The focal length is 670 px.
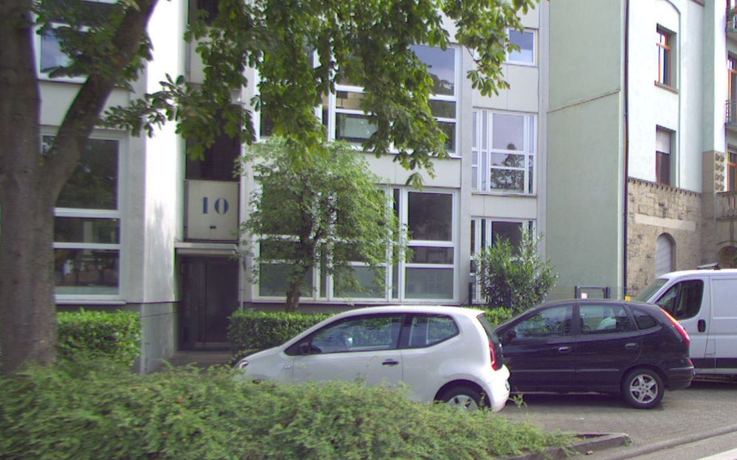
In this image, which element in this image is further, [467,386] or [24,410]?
[467,386]

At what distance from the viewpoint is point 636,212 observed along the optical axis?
2104cm

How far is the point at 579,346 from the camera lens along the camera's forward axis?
949 centimetres

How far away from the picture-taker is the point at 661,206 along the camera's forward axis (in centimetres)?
2189

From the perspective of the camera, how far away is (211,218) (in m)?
17.3

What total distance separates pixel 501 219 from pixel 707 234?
25.8 feet

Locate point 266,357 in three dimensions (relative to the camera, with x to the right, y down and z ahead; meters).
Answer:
(-1.20, 1.46, 8.09)

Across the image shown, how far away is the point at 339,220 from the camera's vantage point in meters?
15.4

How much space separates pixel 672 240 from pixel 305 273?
14776mm

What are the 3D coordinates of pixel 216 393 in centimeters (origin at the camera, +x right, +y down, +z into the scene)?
(-135, 142, 612)

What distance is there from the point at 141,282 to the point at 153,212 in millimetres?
1512

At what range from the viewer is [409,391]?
7.62m

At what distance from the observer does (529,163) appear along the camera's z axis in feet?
76.8

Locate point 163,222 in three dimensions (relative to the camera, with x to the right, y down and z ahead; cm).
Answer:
(-413, -10, 1446)

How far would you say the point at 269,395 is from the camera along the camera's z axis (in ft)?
21.0

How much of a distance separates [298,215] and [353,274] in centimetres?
174

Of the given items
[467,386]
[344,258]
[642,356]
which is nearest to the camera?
[467,386]

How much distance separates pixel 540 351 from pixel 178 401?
5.51 m

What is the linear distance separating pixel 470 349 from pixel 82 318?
641 cm

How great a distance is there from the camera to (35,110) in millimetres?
6878

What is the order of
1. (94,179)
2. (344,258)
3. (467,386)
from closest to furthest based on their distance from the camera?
1. (467,386)
2. (344,258)
3. (94,179)

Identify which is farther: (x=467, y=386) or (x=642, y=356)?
(x=642, y=356)

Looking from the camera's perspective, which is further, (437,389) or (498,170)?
(498,170)
